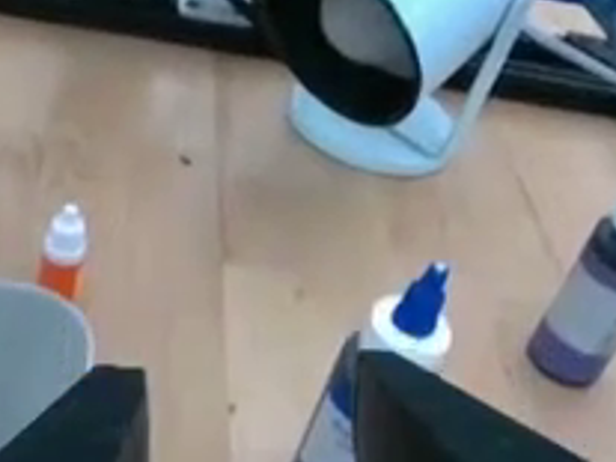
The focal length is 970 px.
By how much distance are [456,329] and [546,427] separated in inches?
2.40

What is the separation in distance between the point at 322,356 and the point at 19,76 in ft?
0.817

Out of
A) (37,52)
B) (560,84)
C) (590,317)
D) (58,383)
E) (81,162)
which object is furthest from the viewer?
(560,84)

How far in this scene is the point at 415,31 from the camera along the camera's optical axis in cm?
45.8

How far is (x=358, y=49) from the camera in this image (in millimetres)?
519

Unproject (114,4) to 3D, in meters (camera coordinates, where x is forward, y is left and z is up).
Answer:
(0.592, 0.122, 0.142)

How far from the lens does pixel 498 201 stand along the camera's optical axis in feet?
1.850

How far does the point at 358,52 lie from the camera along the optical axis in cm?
52.1

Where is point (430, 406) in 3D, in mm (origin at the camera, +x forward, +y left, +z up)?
(92, -11, -16)

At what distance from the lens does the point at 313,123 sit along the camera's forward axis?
55.8cm

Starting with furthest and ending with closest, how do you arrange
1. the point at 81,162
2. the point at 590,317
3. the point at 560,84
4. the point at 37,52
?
the point at 560,84
the point at 37,52
the point at 81,162
the point at 590,317

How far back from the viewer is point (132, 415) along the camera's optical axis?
0.278 feet

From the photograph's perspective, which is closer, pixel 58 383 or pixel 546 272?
pixel 58 383

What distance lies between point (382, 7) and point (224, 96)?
0.122 metres

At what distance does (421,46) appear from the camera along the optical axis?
18.21 inches

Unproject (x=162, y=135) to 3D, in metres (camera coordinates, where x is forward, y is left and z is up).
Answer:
(0.528, 0.082, 0.053)

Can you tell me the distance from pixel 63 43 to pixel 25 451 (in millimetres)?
534

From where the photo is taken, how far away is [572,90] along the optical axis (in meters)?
0.666

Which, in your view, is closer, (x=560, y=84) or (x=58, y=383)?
(x=58, y=383)

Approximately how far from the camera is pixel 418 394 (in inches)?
3.73

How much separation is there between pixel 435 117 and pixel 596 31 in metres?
0.247

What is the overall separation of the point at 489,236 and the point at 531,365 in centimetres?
9.2
